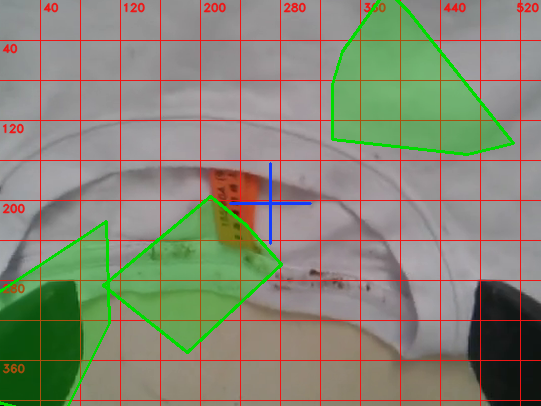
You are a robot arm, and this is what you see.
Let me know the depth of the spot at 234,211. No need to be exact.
Approximately 19 centimeters

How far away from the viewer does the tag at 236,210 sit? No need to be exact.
Approximately 19 centimeters

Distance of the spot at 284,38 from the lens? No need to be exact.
Approximately 17 centimeters

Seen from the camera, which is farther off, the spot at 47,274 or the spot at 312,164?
The spot at 47,274

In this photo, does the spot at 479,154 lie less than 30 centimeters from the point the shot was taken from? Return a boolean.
True

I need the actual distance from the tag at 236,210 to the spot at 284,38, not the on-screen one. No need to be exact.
Approximately 6 centimeters

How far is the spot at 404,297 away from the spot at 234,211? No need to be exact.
Approximately 8 centimeters

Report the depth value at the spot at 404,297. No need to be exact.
Approximately 20 centimeters

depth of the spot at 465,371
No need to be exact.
Approximately 22 centimeters

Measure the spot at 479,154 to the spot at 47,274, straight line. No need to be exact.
Approximately 19 centimeters

